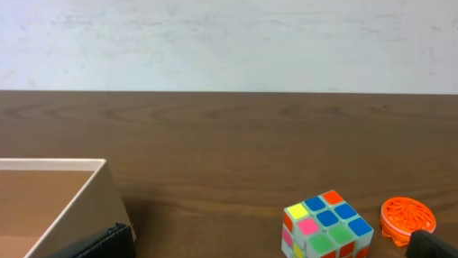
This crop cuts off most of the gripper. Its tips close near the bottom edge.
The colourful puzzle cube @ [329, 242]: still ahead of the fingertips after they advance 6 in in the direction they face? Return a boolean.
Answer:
False
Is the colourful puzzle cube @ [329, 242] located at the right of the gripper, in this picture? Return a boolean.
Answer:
True
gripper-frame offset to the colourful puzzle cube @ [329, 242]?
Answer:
1.9 in to the right, then 3.7 in down, then 4.1 in forward
